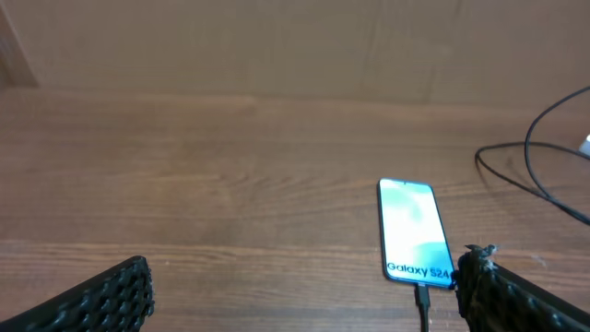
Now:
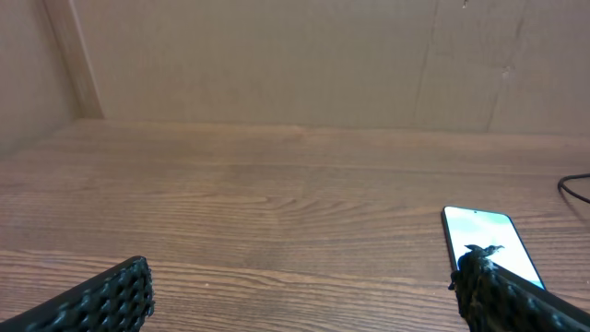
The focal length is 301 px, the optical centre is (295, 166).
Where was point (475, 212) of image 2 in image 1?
[404, 183]
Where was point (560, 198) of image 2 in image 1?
[474, 168]
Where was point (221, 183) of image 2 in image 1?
[175, 162]
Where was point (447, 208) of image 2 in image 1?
[382, 181]
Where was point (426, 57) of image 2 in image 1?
[373, 31]
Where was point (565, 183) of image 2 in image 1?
[480, 153]
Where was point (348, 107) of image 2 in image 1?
[300, 78]
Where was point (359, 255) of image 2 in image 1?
[304, 228]
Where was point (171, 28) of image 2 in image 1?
out of view
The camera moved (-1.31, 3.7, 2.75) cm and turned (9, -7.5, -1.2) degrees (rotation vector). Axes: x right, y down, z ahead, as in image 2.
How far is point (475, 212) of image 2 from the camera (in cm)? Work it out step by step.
Same point in image 1: (404, 183)
Lens distortion: small
With the camera's turn undone = (404, 183) rotated by (-9, 7.5, 1.2) degrees = (453, 237)
Disparity in y = 237 - 212 = 25 px
Pixels from centre = 237 - 166 = 71 px
Depth = (focal length · move down - pixels from centre · move ahead) / disparity = (301 · 3.7 - 71 · 2.75) / 25 = (1113.7 - 195.25) / 25 = 918.45 / 25 = 36.7 cm
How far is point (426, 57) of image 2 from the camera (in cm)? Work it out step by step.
Same point in image 1: (373, 31)
Lens distortion: small
With the camera's turn undone = (373, 31) rotated by (-9, 7.5, 1.2) degrees = (413, 82)
Disparity in y = 82 - 57 = 25 px
Pixels from centre = 82 - 166 = -84 px
Depth = (focal length · move down - pixels from centre · move ahead) / disparity = (301 · 3.7 - (-84) · 2.75) / 25 = (1113.7 - (-231)) / 25 = 1344.7 / 25 = 53.8 cm
